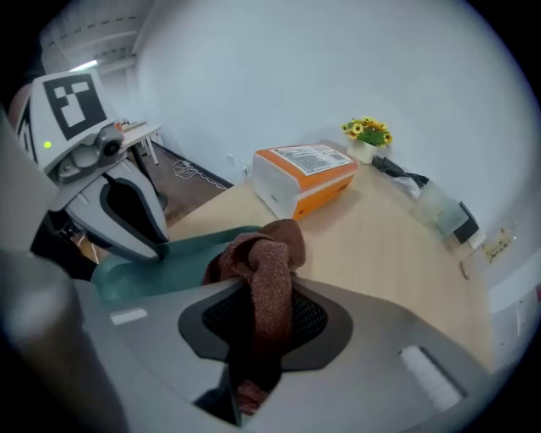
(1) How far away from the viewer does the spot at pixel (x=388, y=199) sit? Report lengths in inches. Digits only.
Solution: 10.3
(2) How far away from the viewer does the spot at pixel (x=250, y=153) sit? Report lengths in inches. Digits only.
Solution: 36.4
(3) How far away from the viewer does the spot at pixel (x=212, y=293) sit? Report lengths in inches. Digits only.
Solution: 2.7
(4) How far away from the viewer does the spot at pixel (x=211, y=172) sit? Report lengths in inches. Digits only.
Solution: 53.5
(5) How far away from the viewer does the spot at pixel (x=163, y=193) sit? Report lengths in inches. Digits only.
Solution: 49.8
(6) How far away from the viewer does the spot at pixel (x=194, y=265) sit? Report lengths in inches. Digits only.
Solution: 4.8
